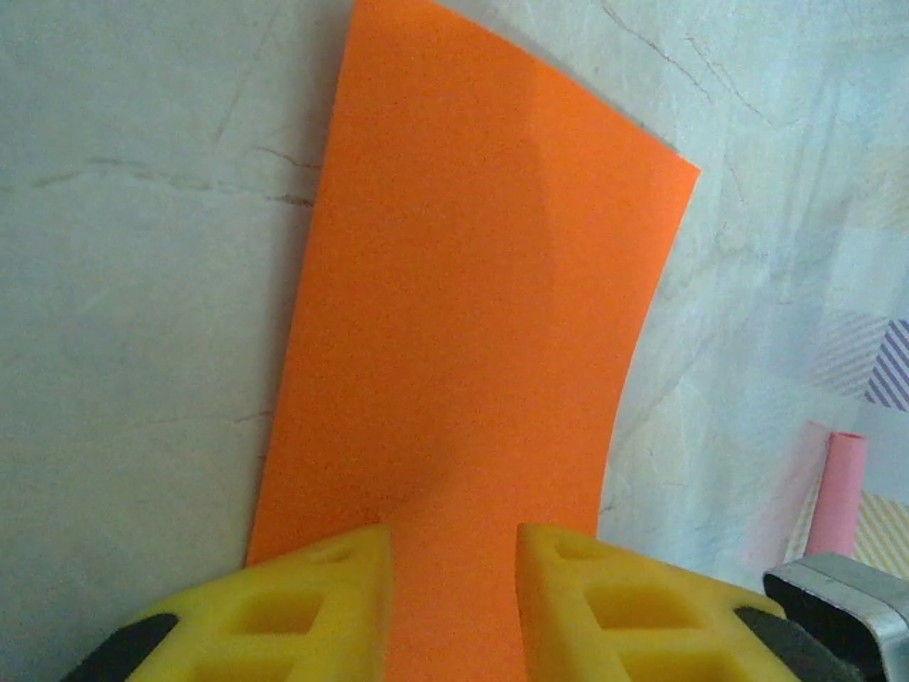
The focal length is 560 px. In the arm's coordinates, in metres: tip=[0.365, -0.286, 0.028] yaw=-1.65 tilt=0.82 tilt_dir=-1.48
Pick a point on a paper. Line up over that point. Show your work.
Paper: pixel (497, 216)
Where the gripper would land: (420, 534)
Gap right in the image ~ 0.017 m
Gap up in the image ~ 0.053 m
Image right, in the arm's axes = (cos(yaw), sin(yaw)) = (cos(-1.65), sin(-1.65)) = (-0.079, -0.997)
Image up, in the arm's axes = (-sin(yaw), cos(yaw)) = (0.997, -0.079)
Move = gap right * image right + gap up * image up = 0.017 * (-0.079, -0.997) + 0.053 * (0.997, -0.079) = (0.051, -0.021) m
Target = tip + move = (0.365, -0.286) + (0.051, -0.021) = (0.416, -0.307) m
Length of the move = sqrt(0.051**2 + (-0.021)**2) = 0.055 m
Already lined up (within 0.02 m)? 0.055 >= 0.02, so no
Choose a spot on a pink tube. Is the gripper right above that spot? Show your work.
Pink tube: pixel (834, 522)
Where the gripper would land: (420, 534)
Gap right in the image ~ 0.396 m
Gap up in the image ~ -0.200 m, after correcting for the viewing angle (in raw pixels, the point is above the landing spot)
Image right, in the arm's axes = (cos(yaw), sin(yaw)) = (cos(-1.65), sin(-1.65)) = (-0.079, -0.997)
Image up, in the arm's axes = (-sin(yaw), cos(yaw)) = (0.997, -0.079)
Move = gap right * image right + gap up * image up = 0.396 * (-0.079, -0.997) + (-0.200) * (0.997, -0.079) = (-0.231, -0.379) m
Target = tip + move = (0.365, -0.286) + (-0.231, -0.379) = (0.134, -0.665) m
Length of the move = sqrt((-0.231)**2 + (-0.379)**2) = 0.444 m
Lined up (within 0.02 m)? 0.444 >= 0.02, so no
